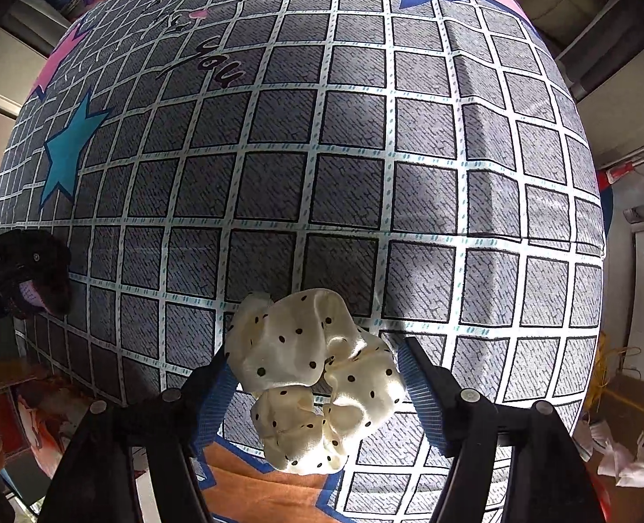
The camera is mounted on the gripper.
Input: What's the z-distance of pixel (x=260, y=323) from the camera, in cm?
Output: 9.8 cm.
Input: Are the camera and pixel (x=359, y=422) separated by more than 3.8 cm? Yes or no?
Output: Yes.
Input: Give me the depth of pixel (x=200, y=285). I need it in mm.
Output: 133 mm.
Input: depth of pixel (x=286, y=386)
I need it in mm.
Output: 95 mm.
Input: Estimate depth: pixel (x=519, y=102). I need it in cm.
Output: 11.4 cm.
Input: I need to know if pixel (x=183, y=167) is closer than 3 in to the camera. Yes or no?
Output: No.
